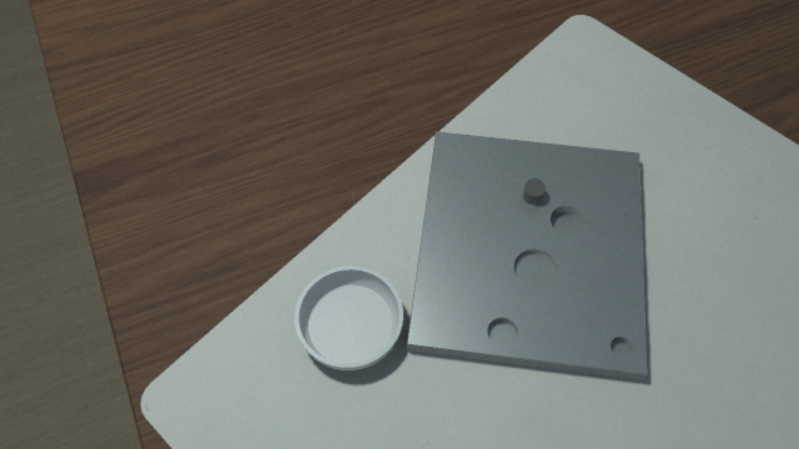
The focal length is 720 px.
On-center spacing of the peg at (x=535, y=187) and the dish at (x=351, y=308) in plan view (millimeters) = 153
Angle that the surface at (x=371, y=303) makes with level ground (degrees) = 0
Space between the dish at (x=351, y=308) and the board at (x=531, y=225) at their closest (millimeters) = 5
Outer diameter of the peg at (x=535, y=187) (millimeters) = 14
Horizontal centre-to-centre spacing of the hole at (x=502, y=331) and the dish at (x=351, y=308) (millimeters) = 96
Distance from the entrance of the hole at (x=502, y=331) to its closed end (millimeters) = 6
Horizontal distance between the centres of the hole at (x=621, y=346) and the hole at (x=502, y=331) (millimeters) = 73
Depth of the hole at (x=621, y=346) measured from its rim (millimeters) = 7
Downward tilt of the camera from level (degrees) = 61
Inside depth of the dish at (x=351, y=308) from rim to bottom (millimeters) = 15
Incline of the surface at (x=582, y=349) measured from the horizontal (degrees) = 0
